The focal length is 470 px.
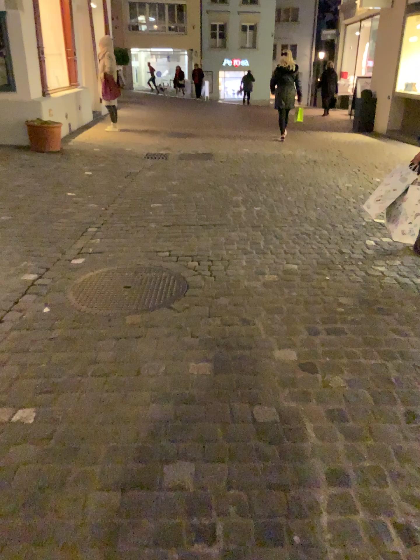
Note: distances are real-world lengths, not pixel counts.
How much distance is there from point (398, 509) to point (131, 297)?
178 centimetres

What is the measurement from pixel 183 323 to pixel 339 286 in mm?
1034

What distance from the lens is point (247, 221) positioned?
4.13 m

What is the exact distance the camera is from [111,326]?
8.06 feet

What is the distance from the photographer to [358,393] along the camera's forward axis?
6.38 ft

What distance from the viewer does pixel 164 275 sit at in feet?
10.00

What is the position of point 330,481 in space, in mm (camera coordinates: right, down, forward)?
(396, 678, 1528)

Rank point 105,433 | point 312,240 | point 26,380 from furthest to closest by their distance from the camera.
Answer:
1. point 312,240
2. point 26,380
3. point 105,433

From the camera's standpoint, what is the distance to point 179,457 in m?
1.62

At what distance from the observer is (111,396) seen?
1.93m

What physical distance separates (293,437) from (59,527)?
0.84m

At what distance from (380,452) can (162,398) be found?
854 millimetres

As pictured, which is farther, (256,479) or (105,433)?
(105,433)

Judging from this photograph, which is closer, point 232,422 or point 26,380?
point 232,422

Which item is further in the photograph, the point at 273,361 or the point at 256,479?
the point at 273,361

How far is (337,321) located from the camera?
8.14 feet

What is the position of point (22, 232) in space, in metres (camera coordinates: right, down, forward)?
(-1.52, -0.34, 3.79)

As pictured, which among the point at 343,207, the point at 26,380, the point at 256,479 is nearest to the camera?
the point at 256,479

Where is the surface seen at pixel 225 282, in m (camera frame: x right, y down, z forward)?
(0.10, 0.05, 2.94)

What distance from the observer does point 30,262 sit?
10.6ft

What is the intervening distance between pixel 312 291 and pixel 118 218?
2.07 m

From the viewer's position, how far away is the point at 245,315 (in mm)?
2553

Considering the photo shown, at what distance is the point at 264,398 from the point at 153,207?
2.92 m
